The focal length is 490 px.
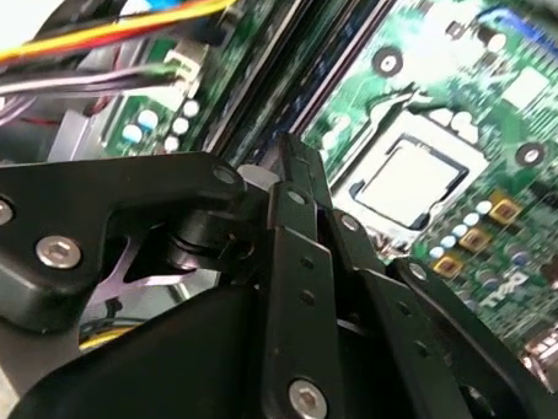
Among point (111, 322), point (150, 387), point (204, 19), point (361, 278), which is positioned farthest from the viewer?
point (111, 322)

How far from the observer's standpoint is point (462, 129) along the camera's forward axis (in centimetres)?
19.7

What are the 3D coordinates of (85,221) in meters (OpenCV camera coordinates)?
(-0.033, 0.002, 0.081)

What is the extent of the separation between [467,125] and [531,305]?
0.376ft

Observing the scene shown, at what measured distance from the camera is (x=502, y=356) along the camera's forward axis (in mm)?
106

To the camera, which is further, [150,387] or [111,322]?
[111,322]

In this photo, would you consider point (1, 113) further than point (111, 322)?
No

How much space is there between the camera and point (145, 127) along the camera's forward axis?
19.5cm

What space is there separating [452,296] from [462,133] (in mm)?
96

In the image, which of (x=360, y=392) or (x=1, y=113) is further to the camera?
(x=1, y=113)

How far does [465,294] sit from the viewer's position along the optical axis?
249 mm

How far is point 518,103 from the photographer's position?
0.633 ft

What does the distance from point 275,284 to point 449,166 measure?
0.14m

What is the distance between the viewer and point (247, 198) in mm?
125

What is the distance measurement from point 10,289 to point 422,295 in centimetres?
8.8

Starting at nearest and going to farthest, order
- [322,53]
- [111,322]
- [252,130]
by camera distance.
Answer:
[322,53] → [252,130] → [111,322]

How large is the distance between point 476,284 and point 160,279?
188 mm

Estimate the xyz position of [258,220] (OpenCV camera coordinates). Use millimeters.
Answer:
(-5, 3, 120)

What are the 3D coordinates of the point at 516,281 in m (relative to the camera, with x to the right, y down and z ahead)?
(0.117, 0.036, 0.247)

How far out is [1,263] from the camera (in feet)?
0.22

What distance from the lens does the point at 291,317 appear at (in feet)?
0.26

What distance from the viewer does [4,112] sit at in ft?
0.48

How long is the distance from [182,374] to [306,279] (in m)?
0.03
